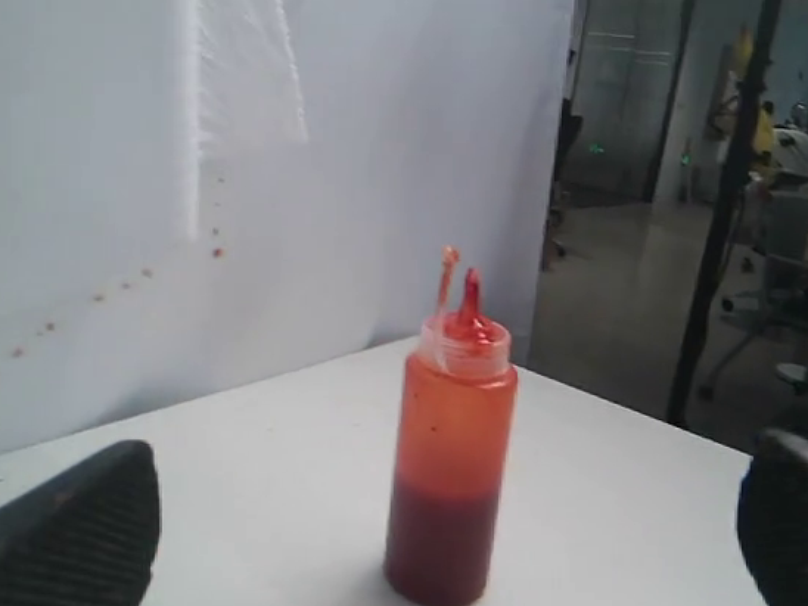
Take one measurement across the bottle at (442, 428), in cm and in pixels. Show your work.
Real size ≈ 6.5 cm
Edge pixels: (398, 423), (509, 437)
Size in pixels = √((509 − 398)² + (437 − 423)²) = 112 px
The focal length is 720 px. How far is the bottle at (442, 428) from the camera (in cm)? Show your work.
Distance = focal length × real size / size in pixels = 720 × 6.5 / 112 = 41.8 cm
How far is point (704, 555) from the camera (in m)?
0.53
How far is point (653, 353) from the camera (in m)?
2.86
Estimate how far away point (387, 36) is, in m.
0.69
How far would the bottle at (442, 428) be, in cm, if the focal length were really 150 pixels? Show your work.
Distance = focal length × real size / size in pixels = 150 × 6.5 / 112 = 8.7 cm
